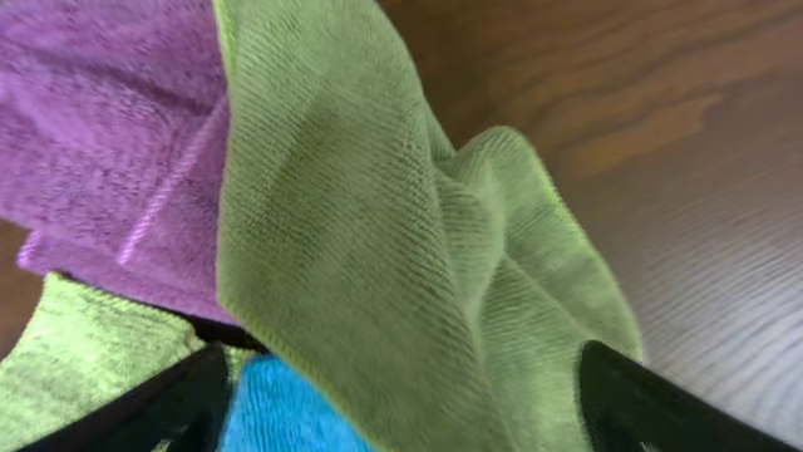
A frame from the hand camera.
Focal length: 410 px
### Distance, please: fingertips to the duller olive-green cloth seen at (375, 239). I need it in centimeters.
3

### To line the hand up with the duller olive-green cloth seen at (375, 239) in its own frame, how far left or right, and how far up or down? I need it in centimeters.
1 to the left, 2 up

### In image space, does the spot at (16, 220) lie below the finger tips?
no

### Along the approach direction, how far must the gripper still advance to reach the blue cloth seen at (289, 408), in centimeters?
2

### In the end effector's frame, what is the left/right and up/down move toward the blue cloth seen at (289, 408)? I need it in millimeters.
35 to the left, 37 down

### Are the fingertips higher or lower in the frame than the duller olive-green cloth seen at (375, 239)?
lower

